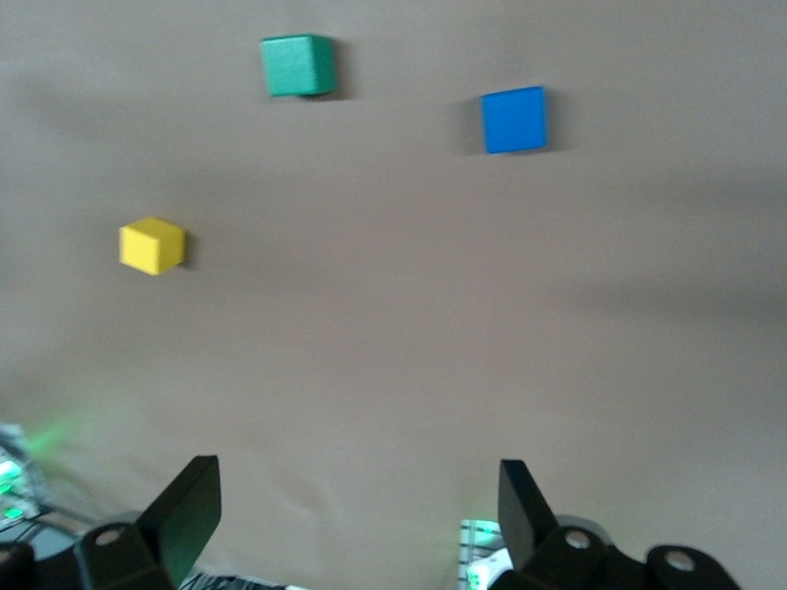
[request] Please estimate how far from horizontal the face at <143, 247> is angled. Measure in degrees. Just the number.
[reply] 4
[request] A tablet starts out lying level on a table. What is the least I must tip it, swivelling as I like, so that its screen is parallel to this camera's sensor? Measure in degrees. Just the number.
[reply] 29
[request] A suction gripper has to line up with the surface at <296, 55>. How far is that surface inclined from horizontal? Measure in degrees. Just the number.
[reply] 1
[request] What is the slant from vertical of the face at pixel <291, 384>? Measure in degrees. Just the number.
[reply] 90
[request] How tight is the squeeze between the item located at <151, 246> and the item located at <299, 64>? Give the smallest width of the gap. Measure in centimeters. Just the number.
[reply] 23
